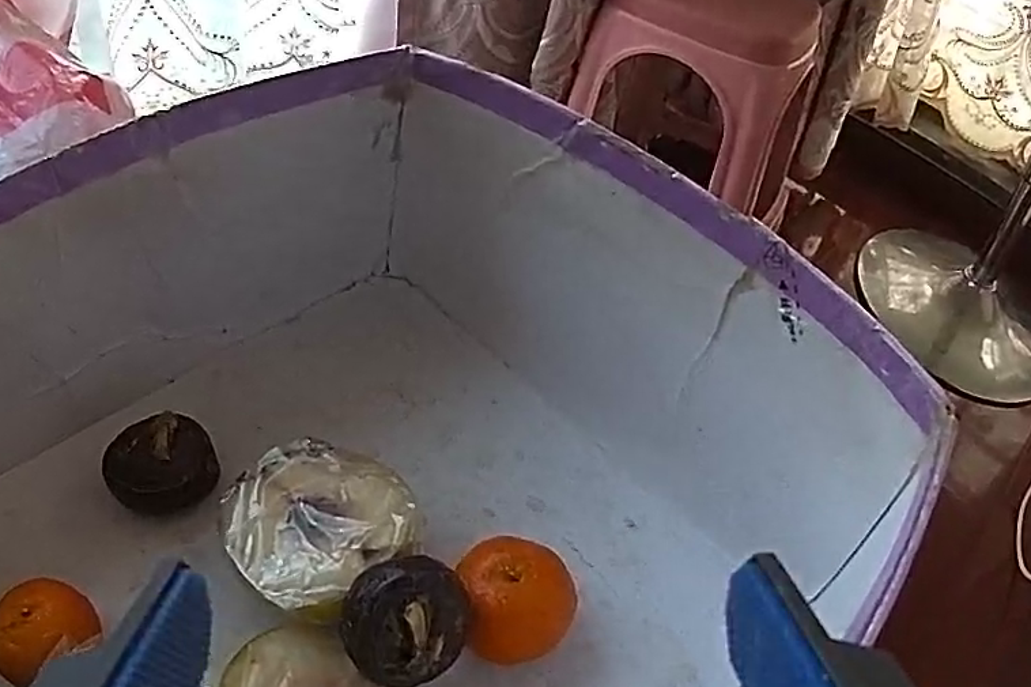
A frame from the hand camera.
[request] In a left-right flipped copy of this picture, which side would the small orange fruit @ x=524, y=595 be on relative to the pink stool @ x=743, y=30, left or right?
[reply] right
[request] In a swap of the small orange fruit @ x=524, y=595 and the pink stool @ x=743, y=30, is the small orange fruit @ x=524, y=595's trip across the image toward the left or right?
[reply] right
[request] In a depth map where nearer surfaces are rendered brighter, which of the pink stool @ x=743, y=30 or the small orange fruit @ x=524, y=595 would appear brighter?
[reply] the small orange fruit
